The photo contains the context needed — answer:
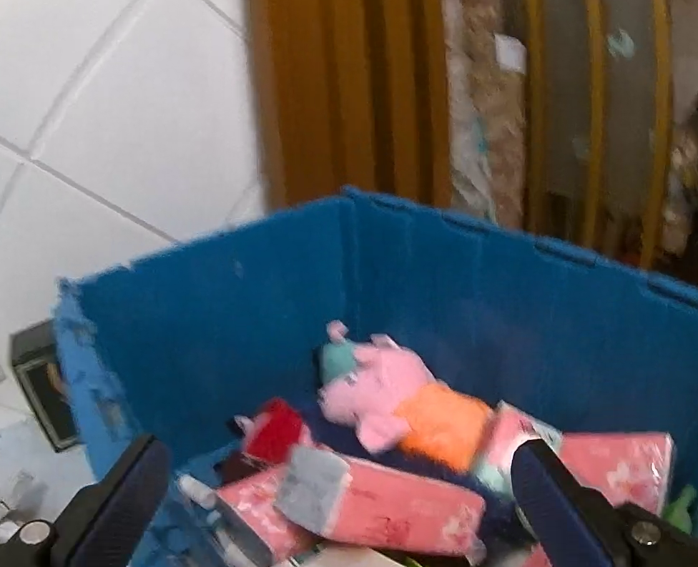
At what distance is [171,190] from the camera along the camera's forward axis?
2.607 feet

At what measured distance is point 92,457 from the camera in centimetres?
20.5

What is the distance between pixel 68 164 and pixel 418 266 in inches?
24.48

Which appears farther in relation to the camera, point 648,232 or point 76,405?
point 648,232

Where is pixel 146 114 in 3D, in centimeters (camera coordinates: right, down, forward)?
(-37.7, -32.2, 72.2)

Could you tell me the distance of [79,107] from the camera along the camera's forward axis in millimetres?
633

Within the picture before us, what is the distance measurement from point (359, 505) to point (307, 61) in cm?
78.7

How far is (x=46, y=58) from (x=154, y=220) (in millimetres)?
388

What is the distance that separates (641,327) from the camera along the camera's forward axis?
320 mm

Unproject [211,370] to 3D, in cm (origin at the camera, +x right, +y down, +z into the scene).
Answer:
(-18.6, 11.7, 56.7)

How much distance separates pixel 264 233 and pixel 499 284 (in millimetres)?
308

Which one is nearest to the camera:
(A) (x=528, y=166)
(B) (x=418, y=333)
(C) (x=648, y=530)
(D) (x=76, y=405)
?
(C) (x=648, y=530)

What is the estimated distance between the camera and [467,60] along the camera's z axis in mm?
1091

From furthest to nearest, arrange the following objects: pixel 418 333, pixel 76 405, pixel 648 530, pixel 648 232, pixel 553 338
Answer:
pixel 648 232 > pixel 418 333 > pixel 553 338 > pixel 76 405 > pixel 648 530

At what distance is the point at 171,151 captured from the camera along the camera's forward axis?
77.5 centimetres

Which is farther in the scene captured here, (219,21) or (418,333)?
(219,21)

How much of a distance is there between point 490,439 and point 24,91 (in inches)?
33.95

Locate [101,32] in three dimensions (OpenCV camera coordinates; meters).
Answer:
(-0.444, -0.467, 0.615)

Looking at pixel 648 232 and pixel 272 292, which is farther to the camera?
pixel 648 232

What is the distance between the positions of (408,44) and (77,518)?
3.368 feet

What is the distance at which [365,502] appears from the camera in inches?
9.41

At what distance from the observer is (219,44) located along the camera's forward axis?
77.3cm

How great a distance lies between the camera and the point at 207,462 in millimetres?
560
